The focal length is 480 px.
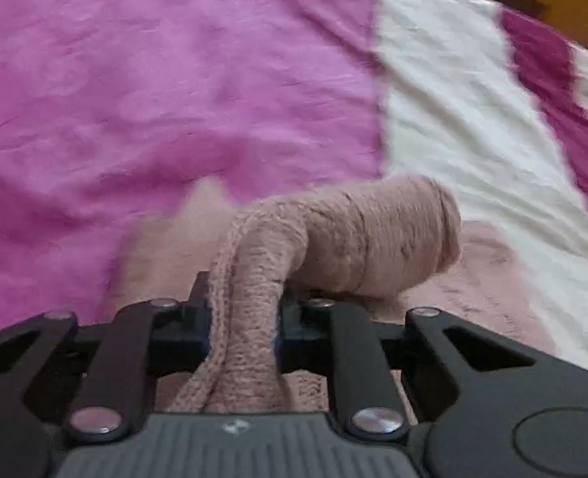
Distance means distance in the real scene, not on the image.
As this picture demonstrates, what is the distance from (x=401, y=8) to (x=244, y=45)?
1.292 ft

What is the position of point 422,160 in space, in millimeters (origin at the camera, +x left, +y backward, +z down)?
(-122, -440, -70)

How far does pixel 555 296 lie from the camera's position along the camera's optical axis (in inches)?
14.33

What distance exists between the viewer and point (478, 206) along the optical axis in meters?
0.41

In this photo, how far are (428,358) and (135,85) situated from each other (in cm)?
32.7

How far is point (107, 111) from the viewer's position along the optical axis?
30.8 cm

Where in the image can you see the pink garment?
(333, 237)

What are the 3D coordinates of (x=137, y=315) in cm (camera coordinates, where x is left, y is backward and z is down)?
(3.2, -9.6, 1.6)

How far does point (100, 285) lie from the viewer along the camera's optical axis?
0.713 ft

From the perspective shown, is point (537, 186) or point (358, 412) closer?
point (358, 412)

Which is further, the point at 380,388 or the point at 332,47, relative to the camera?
the point at 332,47

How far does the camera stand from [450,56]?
0.68 m

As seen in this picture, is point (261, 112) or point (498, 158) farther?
point (498, 158)

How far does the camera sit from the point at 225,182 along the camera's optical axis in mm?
307

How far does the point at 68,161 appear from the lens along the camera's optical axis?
0.26m

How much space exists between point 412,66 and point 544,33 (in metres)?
0.54

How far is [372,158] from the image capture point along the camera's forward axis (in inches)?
16.32

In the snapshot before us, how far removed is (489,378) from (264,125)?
0.33 meters
